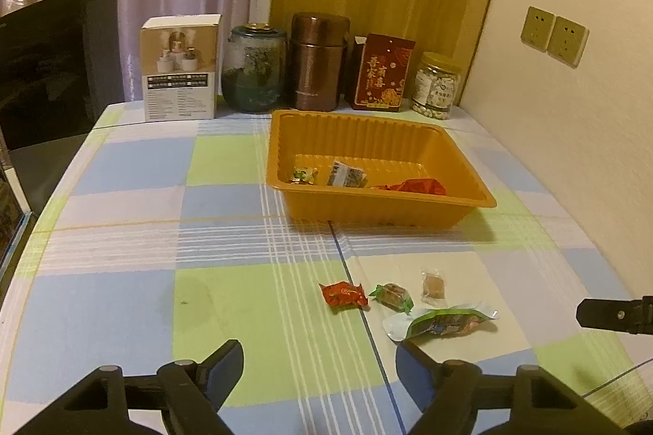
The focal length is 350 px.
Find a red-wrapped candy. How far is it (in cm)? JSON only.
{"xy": [341, 294], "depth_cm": 32.0}
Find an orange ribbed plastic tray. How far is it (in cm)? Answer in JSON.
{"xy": [393, 152], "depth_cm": 52.6}
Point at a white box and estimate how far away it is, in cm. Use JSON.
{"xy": [179, 58], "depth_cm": 47.1}
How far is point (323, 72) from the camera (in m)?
0.59
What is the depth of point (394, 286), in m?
0.34
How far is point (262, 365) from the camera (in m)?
0.28
